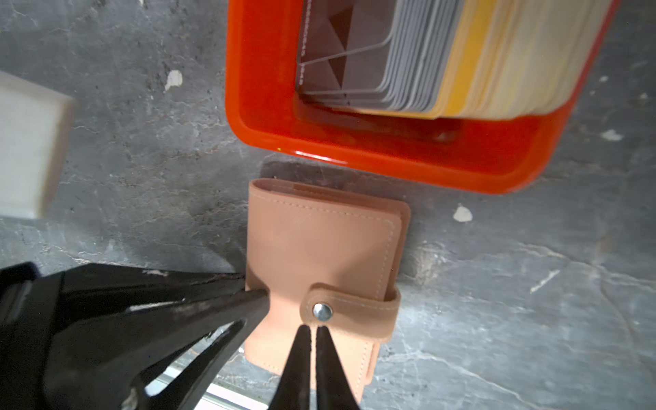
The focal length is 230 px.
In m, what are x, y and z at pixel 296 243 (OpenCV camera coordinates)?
(-0.008, 0.017, 0.107)

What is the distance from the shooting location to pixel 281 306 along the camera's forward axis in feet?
0.398

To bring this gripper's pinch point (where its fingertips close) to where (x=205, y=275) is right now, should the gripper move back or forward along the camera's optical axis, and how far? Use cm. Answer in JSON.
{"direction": "forward", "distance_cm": 2.7}

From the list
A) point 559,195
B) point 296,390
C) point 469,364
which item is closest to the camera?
point 296,390

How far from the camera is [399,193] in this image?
0.109 meters

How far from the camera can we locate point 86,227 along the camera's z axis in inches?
6.69

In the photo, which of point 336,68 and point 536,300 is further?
point 536,300

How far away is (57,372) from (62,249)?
0.176 m

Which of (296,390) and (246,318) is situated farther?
(246,318)

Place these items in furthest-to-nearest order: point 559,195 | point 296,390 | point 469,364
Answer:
point 469,364, point 559,195, point 296,390

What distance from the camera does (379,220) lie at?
0.311 ft

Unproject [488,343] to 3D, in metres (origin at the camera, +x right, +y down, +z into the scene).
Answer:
(0.089, 0.066, 0.116)

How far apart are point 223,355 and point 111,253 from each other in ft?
0.411

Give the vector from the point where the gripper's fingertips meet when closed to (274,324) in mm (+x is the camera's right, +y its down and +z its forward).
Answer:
(-21, 10, 32)

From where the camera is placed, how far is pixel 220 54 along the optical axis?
11.5cm

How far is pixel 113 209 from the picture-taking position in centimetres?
15.8

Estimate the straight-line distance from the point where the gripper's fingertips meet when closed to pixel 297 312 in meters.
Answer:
0.026

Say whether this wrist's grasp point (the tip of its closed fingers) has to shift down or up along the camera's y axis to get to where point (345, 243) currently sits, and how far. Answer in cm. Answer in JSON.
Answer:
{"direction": "up", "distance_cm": 3.5}

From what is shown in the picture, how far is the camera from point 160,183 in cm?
14.3

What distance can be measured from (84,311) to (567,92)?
17.1 centimetres

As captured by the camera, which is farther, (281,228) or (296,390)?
(281,228)

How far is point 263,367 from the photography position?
0.454 ft

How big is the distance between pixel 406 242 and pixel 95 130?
0.650ft

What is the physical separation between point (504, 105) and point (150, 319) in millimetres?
129

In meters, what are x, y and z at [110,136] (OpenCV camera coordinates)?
(-0.128, -0.041, 0.144)

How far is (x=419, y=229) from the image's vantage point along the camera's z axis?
4.38 inches

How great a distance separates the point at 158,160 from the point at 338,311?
0.435 ft
